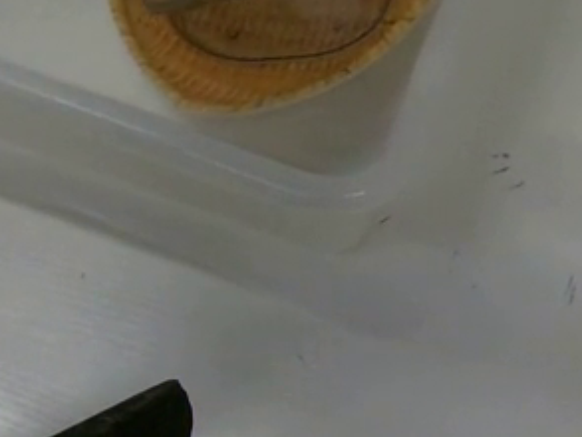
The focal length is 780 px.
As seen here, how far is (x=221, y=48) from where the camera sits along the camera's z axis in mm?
495

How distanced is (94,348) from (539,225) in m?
0.26

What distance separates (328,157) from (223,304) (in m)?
0.11

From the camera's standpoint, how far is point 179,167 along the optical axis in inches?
13.87

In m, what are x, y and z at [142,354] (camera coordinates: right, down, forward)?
(-0.079, 0.074, 0.436)

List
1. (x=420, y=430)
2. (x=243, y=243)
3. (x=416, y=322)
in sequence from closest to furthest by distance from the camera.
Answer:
(x=420, y=430) < (x=416, y=322) < (x=243, y=243)

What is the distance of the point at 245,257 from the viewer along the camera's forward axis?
0.46 m

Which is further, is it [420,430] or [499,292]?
[499,292]

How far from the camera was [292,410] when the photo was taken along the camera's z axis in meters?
0.41

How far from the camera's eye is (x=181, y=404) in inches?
6.02

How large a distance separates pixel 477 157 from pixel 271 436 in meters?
0.21

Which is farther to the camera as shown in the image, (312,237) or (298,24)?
(298,24)

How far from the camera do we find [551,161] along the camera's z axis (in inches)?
18.76

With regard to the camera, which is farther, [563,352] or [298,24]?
[298,24]

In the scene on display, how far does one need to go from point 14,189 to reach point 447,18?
10.59 inches

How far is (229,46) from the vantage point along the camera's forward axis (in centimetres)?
49.5

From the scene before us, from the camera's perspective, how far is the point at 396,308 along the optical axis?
437 mm

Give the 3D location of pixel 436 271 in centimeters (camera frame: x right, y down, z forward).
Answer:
(8.4, 3.0, 44.7)

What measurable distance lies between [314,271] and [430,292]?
0.220ft

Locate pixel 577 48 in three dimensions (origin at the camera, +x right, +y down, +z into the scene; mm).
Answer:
(193, -117, 517)

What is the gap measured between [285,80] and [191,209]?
3.62 inches

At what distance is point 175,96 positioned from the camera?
0.44 meters

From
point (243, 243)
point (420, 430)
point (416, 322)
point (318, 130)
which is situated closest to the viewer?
point (420, 430)
